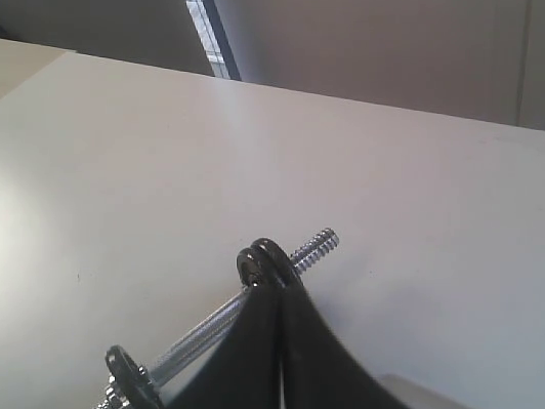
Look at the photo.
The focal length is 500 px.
Question: Tell me the distance from the camera to pixel <291, 7>. Give it in millimetres.
Answer: 1522mm

Question: Which object has the greater depth, pixel <515, 301> or pixel <196, 28>?
Answer: Pixel <196, 28>

Question: In three-dimensional space, how far apart are pixel <110, 118> and pixel <515, 301> in millimetres?
Answer: 772mm

Question: Please compute the straight-line distance between pixel <209, 216> and pixel <196, 28>. Give it in millimetres.
Answer: 1306mm

